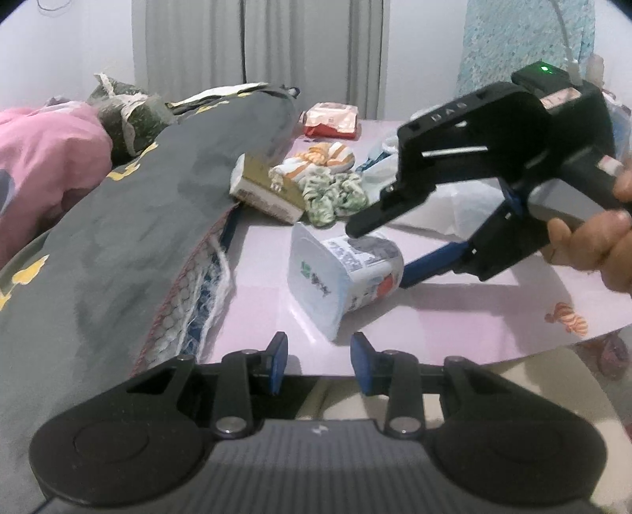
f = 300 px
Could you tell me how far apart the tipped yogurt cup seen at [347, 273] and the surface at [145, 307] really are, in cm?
Roughly 11.3 centimetres.

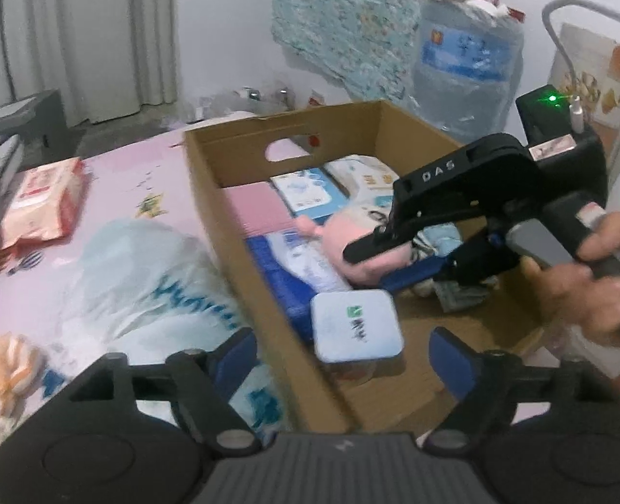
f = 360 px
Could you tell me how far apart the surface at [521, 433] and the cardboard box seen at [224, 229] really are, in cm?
Roughly 23.4 centimetres.

